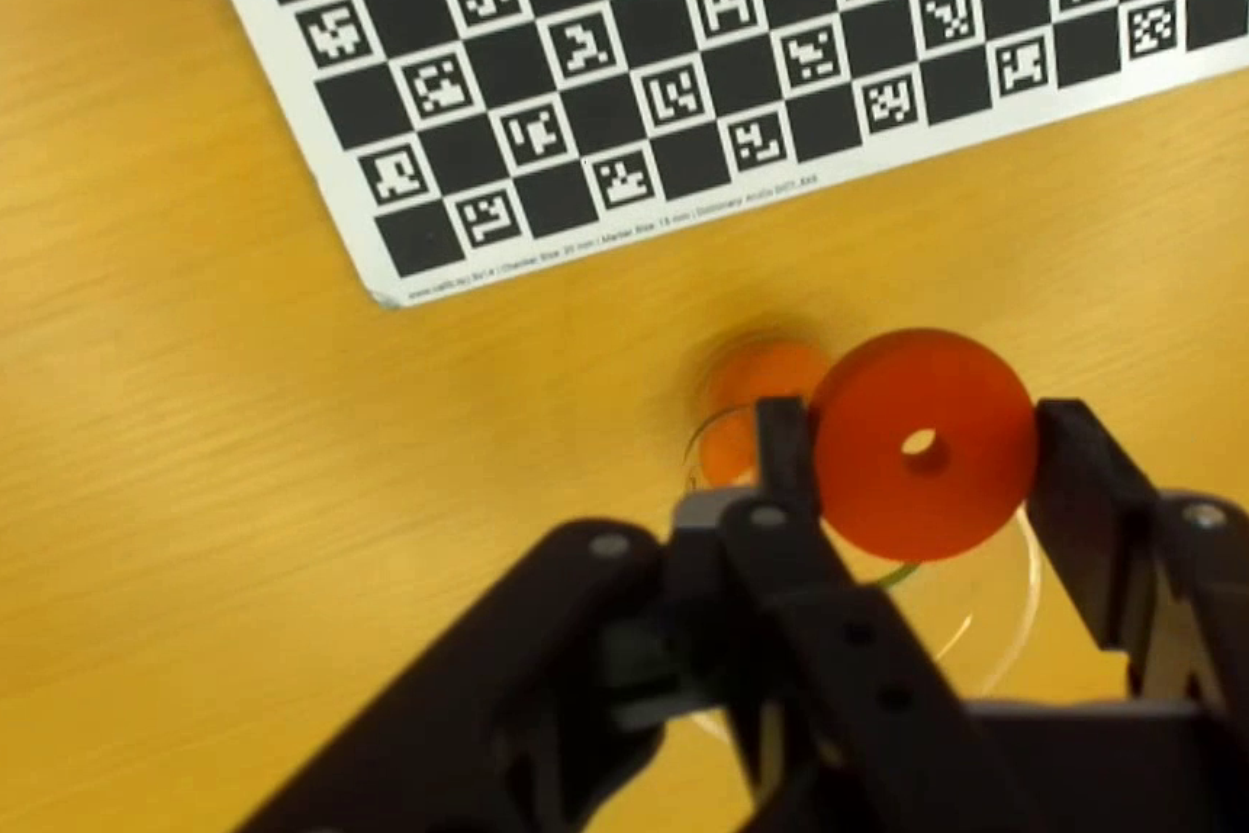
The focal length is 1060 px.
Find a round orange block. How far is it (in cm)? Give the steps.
Location: (924, 497)
Opposite edges: (919, 330), (931, 562)
Size in the image = sqrt((931 - 919)^2 + (562 - 330)^2) = 232 px
Physical size ≈ 3.5 cm
Distance from the camera = focal length * physical size / size in the image = 1060 * 3.5 / 232 = 16.0 cm
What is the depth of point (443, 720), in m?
0.091
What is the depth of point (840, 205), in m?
0.326
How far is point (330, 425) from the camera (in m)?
0.330
